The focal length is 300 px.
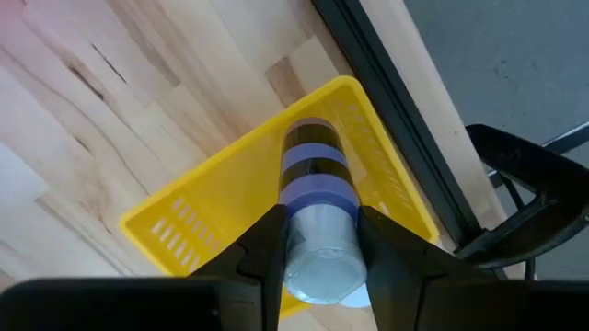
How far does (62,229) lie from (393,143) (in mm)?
263

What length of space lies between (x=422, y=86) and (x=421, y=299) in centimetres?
17.0

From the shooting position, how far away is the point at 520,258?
19.3 centimetres

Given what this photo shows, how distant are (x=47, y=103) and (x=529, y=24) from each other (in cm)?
129.6

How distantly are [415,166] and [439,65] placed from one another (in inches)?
39.09

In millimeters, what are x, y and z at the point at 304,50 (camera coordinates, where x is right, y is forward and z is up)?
(6, 191, 75)

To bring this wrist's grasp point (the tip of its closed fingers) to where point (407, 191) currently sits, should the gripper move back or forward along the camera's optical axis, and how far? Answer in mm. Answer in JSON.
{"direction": "forward", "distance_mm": 55}

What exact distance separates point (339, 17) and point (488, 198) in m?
0.176

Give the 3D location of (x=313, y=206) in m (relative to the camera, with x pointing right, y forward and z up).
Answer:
(0.006, 0.098, -0.013)

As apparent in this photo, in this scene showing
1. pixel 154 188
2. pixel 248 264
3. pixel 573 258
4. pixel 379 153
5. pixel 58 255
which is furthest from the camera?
pixel 573 258

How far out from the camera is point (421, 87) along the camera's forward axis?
0.199 m

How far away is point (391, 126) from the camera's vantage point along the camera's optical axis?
0.631ft

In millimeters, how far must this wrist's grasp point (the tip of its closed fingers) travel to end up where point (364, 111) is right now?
66

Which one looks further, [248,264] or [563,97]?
[563,97]

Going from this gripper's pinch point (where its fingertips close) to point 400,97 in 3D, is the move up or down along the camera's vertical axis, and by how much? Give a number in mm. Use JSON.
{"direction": "up", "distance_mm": 61}

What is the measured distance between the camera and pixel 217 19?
184 mm

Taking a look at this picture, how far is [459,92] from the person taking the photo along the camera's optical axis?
106.6 centimetres

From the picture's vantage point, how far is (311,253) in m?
0.084

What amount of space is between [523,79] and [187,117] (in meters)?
1.251

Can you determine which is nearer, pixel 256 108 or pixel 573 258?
pixel 256 108

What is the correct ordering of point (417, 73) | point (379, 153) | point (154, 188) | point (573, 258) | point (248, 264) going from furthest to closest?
1. point (573, 258)
2. point (154, 188)
3. point (417, 73)
4. point (379, 153)
5. point (248, 264)

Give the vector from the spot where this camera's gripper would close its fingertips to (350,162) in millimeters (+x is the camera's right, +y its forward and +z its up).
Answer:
(29, 105, 22)

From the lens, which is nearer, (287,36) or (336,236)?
(336,236)

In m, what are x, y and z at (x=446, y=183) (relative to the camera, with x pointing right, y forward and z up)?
(0.104, 0.204, -0.011)

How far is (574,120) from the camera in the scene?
43.62 inches

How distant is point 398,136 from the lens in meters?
0.195

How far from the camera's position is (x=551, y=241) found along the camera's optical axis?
0.185 meters
